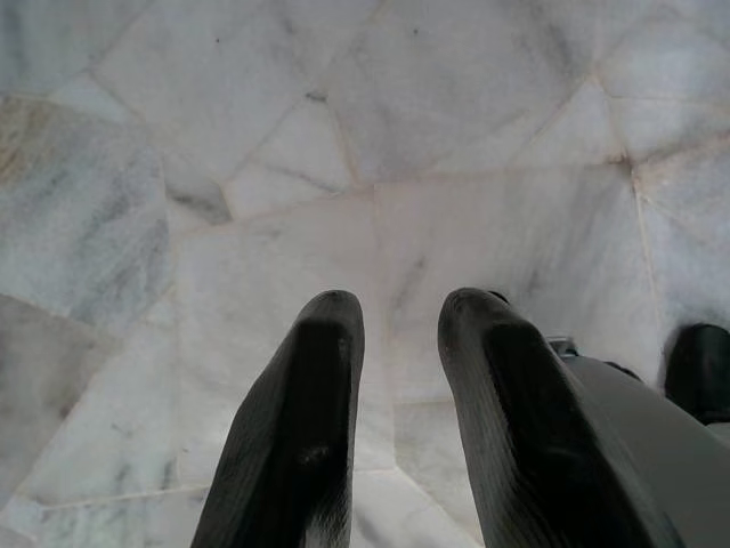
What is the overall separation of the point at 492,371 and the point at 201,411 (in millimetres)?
718

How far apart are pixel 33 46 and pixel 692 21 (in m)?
1.093

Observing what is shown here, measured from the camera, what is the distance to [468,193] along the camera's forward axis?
0.671 meters

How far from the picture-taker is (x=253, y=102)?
0.725 metres

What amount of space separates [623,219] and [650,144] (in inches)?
4.56

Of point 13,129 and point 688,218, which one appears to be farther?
point 13,129

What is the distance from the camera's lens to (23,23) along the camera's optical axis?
33.76 inches

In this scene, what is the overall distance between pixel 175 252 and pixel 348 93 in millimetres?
364

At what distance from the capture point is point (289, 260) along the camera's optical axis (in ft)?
2.285

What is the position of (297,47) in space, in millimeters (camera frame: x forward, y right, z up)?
(724, -114, 353)

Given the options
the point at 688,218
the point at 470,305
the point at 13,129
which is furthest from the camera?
the point at 13,129

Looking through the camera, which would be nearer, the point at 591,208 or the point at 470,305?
the point at 470,305

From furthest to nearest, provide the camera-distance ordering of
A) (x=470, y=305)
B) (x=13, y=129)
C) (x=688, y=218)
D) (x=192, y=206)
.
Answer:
(x=13, y=129) > (x=192, y=206) > (x=688, y=218) > (x=470, y=305)

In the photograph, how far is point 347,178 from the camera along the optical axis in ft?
2.278

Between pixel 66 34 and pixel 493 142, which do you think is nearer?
pixel 493 142

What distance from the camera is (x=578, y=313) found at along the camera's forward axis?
640 mm

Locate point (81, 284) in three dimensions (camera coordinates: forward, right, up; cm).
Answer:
(73.5, -46.0, -1.9)

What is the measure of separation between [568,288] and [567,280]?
0.011 metres

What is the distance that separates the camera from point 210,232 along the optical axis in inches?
28.18

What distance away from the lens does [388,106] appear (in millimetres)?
697

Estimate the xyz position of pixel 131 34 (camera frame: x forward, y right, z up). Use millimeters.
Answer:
(794, -411, 411)

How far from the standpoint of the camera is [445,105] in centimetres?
68.7

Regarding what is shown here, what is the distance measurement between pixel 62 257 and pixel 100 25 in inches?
16.63
